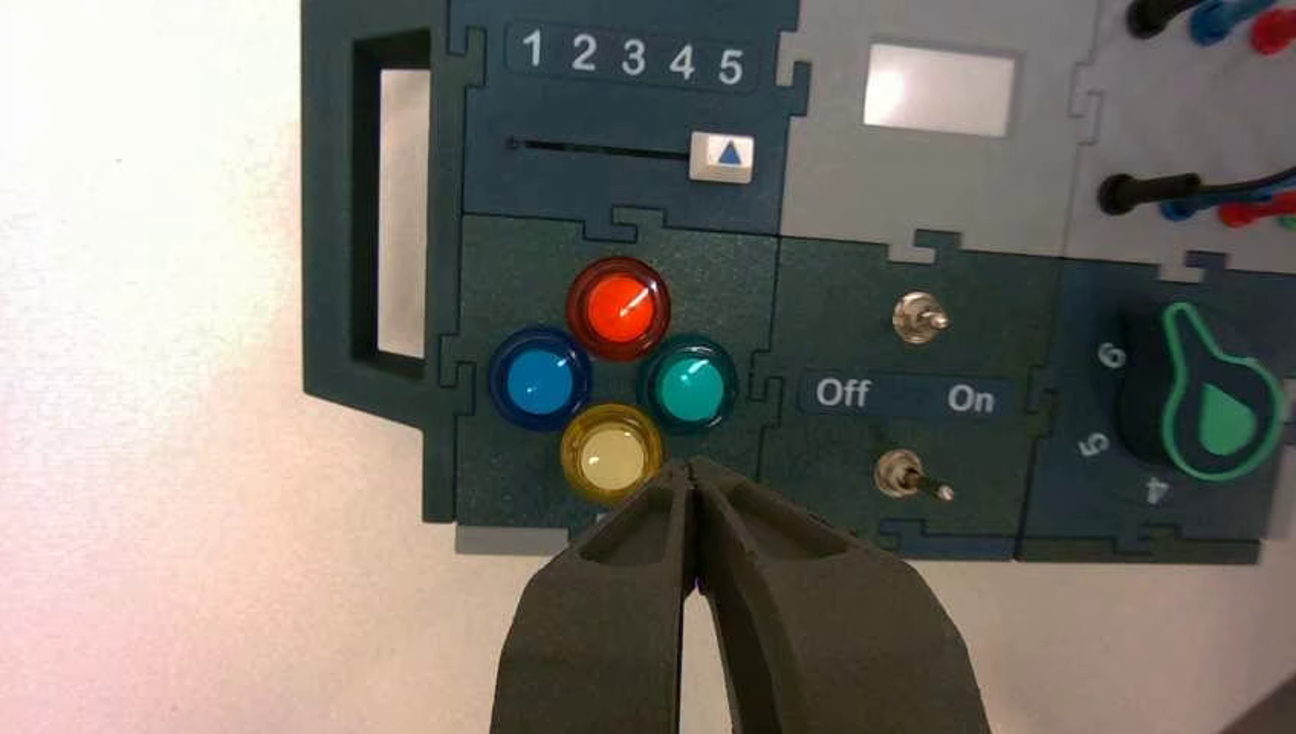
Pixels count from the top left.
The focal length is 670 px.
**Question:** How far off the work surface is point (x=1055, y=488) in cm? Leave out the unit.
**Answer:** 8.6

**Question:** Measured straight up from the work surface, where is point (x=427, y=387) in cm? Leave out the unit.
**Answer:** 8.6

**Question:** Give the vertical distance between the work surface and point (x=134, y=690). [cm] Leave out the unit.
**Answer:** 0.0

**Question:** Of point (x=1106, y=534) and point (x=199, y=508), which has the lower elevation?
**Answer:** point (x=199, y=508)

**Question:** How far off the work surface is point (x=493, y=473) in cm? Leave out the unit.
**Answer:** 8.6

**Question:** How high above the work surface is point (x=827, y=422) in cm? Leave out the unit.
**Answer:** 8.6

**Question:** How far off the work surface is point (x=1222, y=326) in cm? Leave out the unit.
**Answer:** 8.8

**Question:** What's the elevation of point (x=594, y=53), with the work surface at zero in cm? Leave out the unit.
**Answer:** 8.6

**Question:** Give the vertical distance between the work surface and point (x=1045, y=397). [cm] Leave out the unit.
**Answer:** 8.5

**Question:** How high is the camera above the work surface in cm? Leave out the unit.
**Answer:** 29.6

